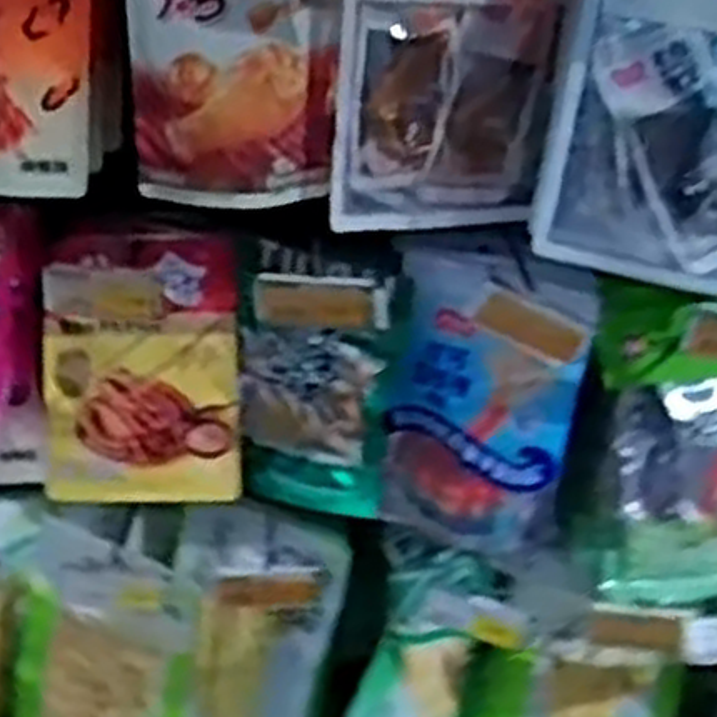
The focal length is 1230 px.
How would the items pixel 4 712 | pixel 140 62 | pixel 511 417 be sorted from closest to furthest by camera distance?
pixel 140 62, pixel 511 417, pixel 4 712

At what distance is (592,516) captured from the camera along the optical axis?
106.2 cm

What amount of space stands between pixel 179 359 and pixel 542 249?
324 millimetres

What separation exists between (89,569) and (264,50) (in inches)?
17.68

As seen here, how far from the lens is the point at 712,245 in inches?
34.96

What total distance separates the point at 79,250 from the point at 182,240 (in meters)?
0.090

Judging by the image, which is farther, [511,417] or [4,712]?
[4,712]

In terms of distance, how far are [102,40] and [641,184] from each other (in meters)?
0.440

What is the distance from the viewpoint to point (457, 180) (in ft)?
3.214

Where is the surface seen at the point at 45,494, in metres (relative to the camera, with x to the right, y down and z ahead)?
(-0.276, 0.119, 1.076)

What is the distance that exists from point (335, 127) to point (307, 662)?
492 mm

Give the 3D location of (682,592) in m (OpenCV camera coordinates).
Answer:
(0.261, 0.188, 1.039)

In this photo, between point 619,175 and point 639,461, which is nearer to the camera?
point 619,175

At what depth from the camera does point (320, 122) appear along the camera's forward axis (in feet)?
3.071

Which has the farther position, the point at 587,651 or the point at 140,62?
the point at 587,651

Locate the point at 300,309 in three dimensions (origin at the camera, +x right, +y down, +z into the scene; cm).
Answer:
(-4.2, -3.6, 89.1)

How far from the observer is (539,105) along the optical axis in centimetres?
97.1

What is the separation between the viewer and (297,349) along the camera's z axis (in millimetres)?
1047

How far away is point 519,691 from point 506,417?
28.2 cm

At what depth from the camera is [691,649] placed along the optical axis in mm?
1020

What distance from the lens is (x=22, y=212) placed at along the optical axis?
3.352 feet

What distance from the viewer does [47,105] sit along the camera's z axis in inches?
35.44

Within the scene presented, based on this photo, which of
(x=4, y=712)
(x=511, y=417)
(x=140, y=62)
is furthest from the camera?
(x=4, y=712)
